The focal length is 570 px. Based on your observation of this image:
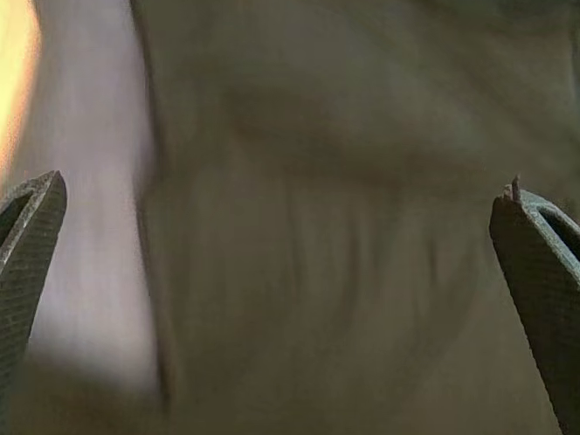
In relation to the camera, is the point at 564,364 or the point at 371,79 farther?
the point at 371,79

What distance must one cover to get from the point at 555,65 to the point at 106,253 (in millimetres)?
476

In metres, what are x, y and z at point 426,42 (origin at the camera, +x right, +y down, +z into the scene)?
(0.119, -0.155, 0.514)

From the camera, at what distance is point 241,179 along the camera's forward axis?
1.310 feet

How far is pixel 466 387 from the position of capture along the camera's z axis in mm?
460

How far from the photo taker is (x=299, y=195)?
0.418 meters

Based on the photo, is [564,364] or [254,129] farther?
[254,129]

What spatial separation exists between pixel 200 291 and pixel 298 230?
86mm

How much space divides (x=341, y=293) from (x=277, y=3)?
0.233m

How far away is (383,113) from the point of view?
1.544 feet

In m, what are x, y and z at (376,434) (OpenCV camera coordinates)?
(0.062, 0.160, 0.426)

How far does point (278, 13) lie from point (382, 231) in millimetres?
190

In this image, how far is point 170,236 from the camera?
0.369m

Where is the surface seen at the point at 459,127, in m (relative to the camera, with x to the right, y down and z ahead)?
(0.144, -0.077, 0.503)

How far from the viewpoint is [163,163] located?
377 millimetres

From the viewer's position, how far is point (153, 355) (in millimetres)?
361

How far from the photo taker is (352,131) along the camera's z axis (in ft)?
1.484

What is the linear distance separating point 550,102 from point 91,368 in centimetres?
47.8

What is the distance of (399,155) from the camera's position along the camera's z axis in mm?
467

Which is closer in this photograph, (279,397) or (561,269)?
(561,269)

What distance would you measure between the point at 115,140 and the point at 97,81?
0.161 ft
